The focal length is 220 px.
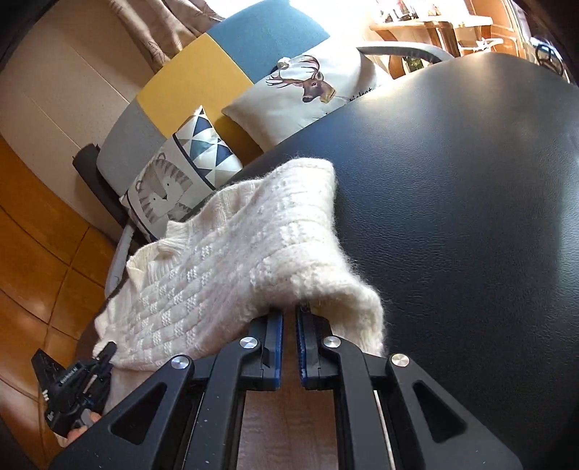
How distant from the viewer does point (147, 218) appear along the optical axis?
73.3 centimetres

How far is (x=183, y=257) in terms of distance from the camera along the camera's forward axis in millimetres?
240

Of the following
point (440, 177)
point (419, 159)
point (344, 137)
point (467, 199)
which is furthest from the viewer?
point (344, 137)

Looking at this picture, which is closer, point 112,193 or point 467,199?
point 467,199

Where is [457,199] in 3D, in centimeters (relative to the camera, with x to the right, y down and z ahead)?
(12.0, -2.9, 12.0)

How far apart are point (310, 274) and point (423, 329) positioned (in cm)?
6.9

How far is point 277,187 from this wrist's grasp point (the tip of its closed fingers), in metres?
0.087

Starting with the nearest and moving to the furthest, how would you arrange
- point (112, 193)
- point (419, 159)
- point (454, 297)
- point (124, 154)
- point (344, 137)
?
point (454, 297) < point (419, 159) < point (344, 137) < point (124, 154) < point (112, 193)

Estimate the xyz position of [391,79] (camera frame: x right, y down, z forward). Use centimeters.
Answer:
(35.0, -53.6, 53.2)

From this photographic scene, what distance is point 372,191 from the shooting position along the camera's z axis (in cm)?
16.8

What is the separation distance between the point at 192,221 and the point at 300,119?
1.529ft

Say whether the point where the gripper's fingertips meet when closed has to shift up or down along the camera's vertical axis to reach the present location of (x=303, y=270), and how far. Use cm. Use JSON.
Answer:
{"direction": "up", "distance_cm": 2.2}

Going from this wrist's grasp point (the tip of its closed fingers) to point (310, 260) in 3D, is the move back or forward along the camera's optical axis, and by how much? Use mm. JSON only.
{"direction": "back", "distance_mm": 21}

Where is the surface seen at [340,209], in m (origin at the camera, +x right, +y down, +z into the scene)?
(0.044, -0.025, 0.175)

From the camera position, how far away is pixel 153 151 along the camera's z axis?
2.342 ft

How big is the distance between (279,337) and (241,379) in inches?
1.06

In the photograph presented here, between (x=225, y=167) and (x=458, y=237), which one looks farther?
(x=225, y=167)

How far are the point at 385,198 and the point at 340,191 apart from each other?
44 millimetres

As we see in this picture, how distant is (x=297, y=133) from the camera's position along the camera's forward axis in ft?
0.984

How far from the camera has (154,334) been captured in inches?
7.56

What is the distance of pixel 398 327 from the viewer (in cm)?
10.3

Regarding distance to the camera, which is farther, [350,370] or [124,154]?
[124,154]

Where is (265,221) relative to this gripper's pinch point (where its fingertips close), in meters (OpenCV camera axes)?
(-0.015, -0.050, 0.021)

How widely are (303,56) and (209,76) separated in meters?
0.334

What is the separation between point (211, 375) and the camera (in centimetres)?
6.4

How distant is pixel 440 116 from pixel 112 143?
108.6cm

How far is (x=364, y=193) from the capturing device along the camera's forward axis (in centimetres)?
17.1
